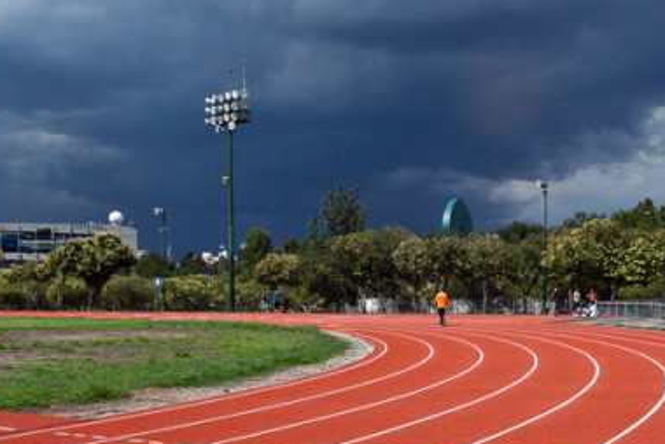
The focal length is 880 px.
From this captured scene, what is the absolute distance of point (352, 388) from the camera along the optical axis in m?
17.8

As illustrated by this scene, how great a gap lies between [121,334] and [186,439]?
2375 centimetres

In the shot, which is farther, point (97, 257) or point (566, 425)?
point (97, 257)

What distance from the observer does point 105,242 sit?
6983 cm

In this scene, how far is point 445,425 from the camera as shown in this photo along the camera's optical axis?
1311 cm

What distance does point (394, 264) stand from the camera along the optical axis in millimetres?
64444

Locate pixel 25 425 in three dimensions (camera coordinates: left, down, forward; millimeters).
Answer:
(4705, 3136, 13330)

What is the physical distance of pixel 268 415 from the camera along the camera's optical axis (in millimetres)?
14198

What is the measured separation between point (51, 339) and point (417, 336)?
44.3 ft

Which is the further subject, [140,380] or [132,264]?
[132,264]

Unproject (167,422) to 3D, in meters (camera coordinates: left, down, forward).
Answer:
(2.58, 3.13, 13.55)

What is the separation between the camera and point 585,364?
2186 centimetres

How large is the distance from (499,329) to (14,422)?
26.5 m

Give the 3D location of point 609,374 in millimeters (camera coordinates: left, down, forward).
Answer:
(-6206, 3452, 19597)

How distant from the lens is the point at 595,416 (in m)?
13.7

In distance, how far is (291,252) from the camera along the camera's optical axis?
246ft

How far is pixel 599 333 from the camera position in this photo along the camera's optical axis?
33.0 m

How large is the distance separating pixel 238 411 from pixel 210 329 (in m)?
23.9

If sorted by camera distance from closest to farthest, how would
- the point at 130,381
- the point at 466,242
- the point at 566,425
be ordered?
the point at 566,425 < the point at 130,381 < the point at 466,242

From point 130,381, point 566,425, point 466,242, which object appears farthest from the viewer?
point 466,242

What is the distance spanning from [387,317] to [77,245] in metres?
29.8

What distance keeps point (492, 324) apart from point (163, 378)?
87.9ft

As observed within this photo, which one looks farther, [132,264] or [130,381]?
[132,264]
